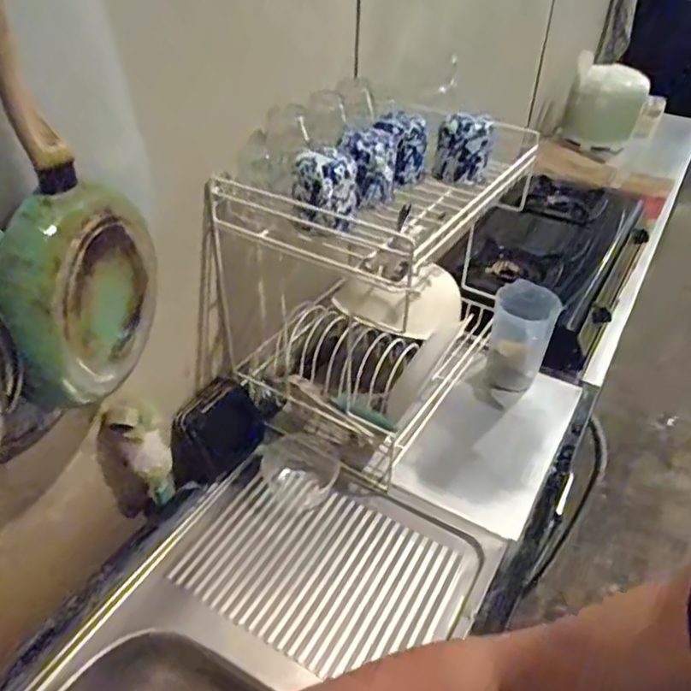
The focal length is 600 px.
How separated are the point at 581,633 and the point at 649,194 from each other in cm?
209.5

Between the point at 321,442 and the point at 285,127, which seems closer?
the point at 285,127

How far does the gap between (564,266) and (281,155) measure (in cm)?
79.3

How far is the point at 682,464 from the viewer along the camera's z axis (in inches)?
79.74

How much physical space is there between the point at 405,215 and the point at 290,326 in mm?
351

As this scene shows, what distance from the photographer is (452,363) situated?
1.057 metres

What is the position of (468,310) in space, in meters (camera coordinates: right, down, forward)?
(0.236, -0.067, 1.164)

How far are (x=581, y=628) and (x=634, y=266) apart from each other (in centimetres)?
124.0

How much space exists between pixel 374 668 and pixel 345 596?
1.401 ft

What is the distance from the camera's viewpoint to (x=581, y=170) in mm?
1995

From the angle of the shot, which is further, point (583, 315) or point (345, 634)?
point (583, 315)

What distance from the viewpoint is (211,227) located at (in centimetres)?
80.0

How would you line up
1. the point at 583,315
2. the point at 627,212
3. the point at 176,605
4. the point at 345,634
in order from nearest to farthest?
the point at 176,605, the point at 345,634, the point at 583,315, the point at 627,212

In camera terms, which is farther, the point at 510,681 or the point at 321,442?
the point at 321,442

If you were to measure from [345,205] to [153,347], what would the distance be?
33.9 centimetres

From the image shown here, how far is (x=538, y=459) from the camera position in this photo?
3.170ft

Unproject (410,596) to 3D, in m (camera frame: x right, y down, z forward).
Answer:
(0.094, 0.361, 0.869)

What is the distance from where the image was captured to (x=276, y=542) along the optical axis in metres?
0.896

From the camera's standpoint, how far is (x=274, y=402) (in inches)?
37.62

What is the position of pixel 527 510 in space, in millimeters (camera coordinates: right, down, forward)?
(269, 245, 895)

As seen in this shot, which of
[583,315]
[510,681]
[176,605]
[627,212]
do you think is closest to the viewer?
[510,681]

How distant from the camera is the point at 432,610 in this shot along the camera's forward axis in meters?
0.861

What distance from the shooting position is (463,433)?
1.003m
